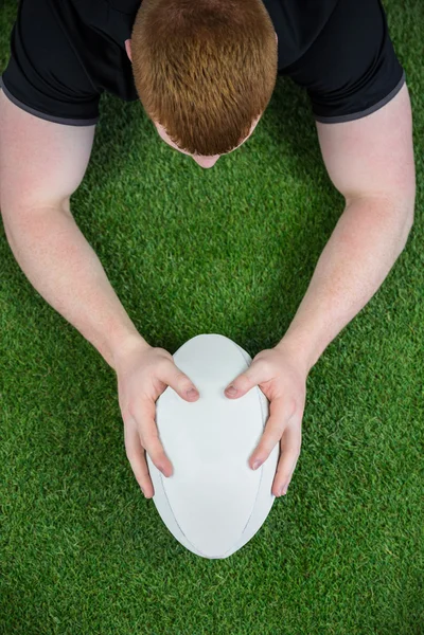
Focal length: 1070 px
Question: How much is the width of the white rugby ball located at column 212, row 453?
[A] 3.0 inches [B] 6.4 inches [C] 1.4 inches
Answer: [B]

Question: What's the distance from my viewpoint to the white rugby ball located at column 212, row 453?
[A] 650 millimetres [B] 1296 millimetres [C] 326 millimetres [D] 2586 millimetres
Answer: [B]

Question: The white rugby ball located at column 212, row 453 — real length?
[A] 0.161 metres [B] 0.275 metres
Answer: [B]

